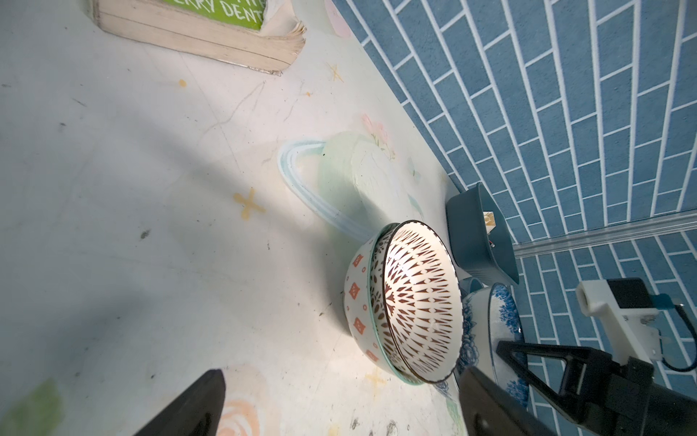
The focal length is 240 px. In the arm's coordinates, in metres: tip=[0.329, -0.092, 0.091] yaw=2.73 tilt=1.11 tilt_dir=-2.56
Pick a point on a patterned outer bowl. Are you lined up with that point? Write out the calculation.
Patterned outer bowl: at (358, 302)
Spot straight below the gripper: (239, 359)
Offset right in the image ≈ 0.057 m
Offset up in the image ≈ 0.032 m
Image right, in the arm's axes = (cos(yaw), sin(yaw)) = (cos(2.73), sin(2.73)) = (-0.916, 0.400)
Image up, in the arm's axes = (-sin(yaw), cos(yaw)) = (-0.400, -0.916)
Move = offset right × image right + offset up × image up = 0.057 × (-0.916, 0.400) + 0.032 × (-0.400, -0.916) = (-0.065, -0.007) m
New position = tip + move = (0.329, -0.092) + (-0.065, -0.007) = (0.264, -0.099) m
Distance to move = √((-0.065)² + (-0.007)²) = 0.065 m
Lined up (within 0.02 m)? 0.065 ≥ 0.02, so no
